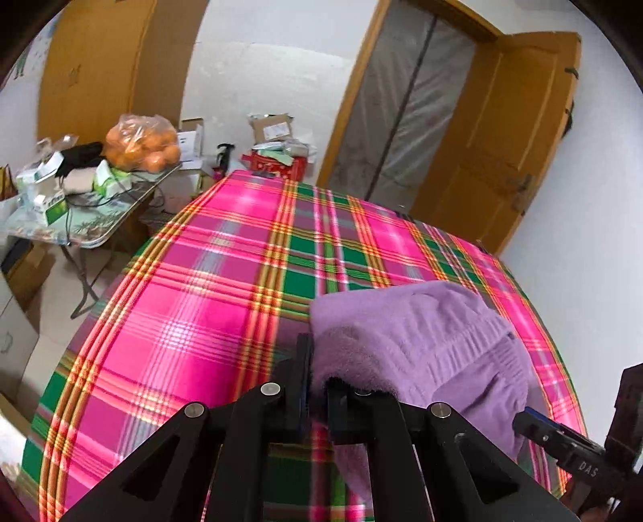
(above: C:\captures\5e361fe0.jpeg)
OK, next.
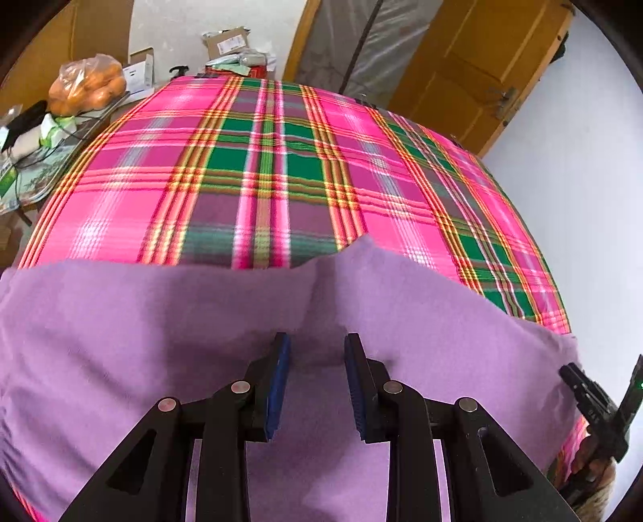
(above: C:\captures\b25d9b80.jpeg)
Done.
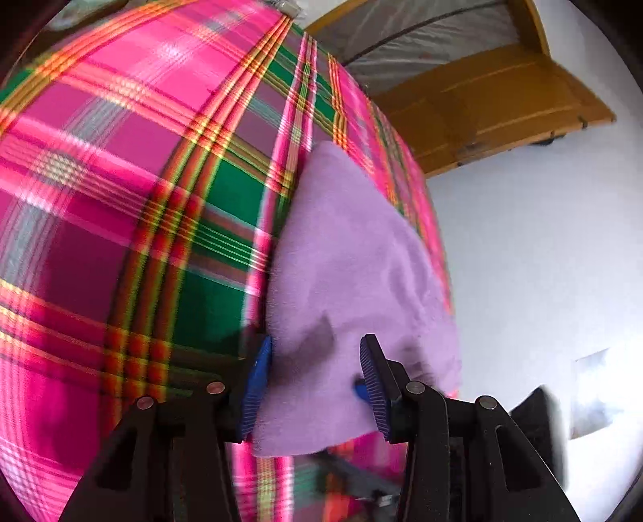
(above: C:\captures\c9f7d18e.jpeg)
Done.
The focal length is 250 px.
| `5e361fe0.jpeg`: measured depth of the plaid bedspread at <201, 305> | 21.8cm. |
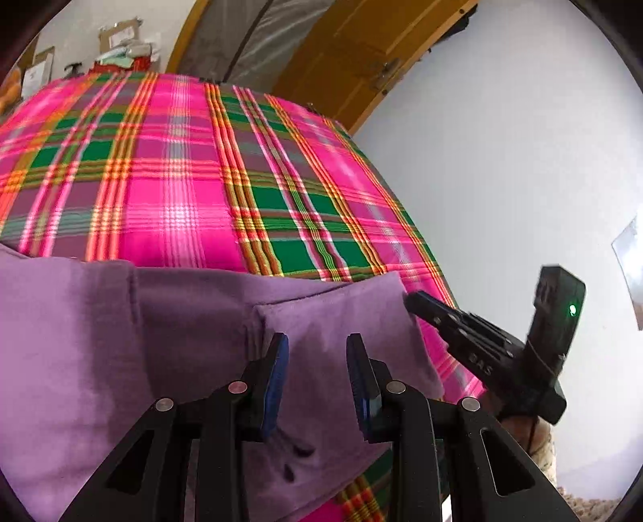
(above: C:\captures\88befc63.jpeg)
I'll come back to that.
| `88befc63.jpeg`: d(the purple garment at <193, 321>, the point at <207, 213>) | 10.8cm. |
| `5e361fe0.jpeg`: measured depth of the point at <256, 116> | 117.6cm. |
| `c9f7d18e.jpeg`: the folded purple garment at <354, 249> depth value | 17.9cm. |
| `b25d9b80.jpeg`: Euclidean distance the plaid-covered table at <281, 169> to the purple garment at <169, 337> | 17.7cm. |
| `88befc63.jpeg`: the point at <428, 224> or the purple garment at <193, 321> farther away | The point at <428, 224>. |
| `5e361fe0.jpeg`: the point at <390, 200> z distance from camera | 191.0cm. |
